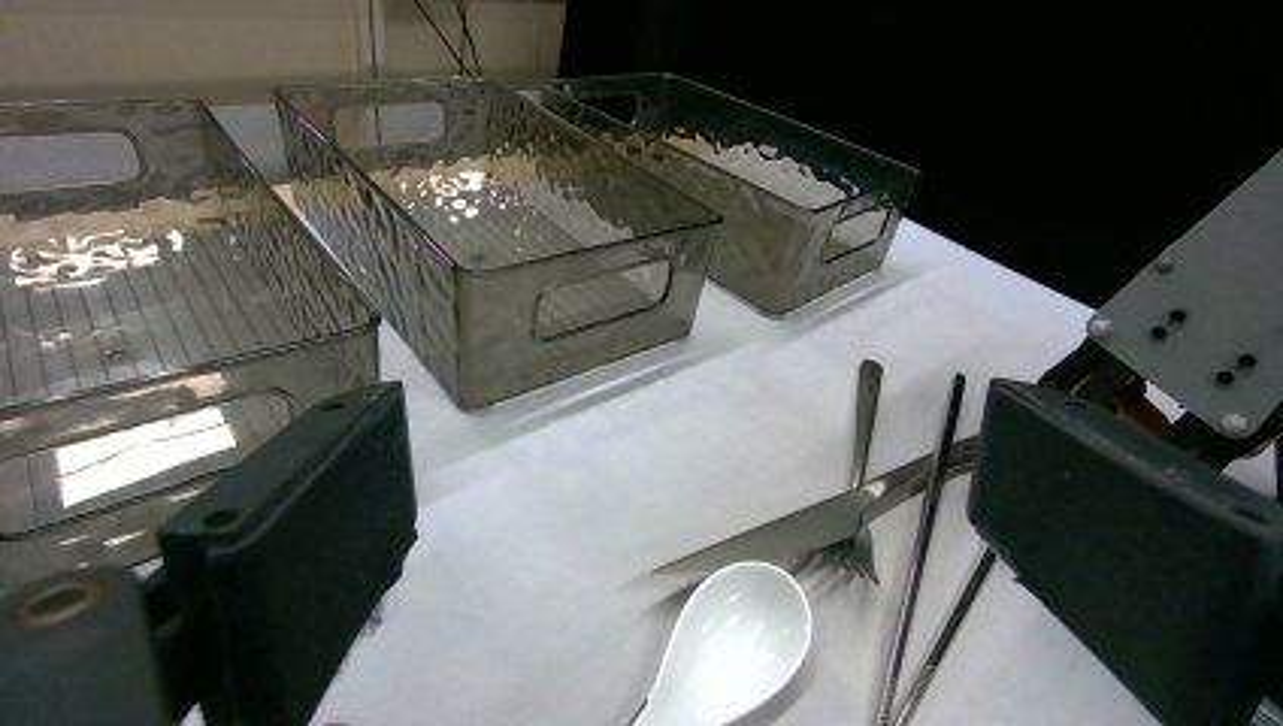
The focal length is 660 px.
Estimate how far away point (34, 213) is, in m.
0.356
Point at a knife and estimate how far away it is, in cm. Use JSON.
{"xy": [788, 530], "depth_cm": 28.3}
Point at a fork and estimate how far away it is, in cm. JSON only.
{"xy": [866, 421], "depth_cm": 35.1}
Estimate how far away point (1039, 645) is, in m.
0.259
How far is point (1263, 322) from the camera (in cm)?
19.4
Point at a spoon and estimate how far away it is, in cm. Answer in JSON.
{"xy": [733, 642], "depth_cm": 23.8}
